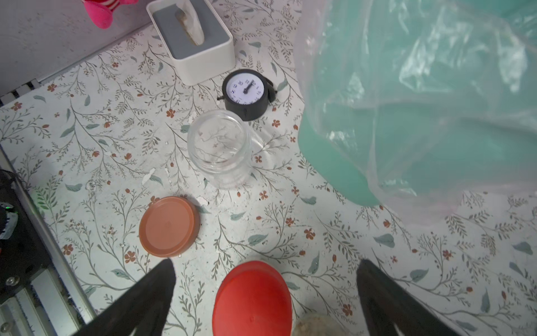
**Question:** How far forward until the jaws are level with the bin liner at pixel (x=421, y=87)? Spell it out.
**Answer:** Fifty-six millimetres

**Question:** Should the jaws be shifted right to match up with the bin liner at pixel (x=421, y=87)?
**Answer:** Yes

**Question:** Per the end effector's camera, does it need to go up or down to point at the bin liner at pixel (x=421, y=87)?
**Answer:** Up

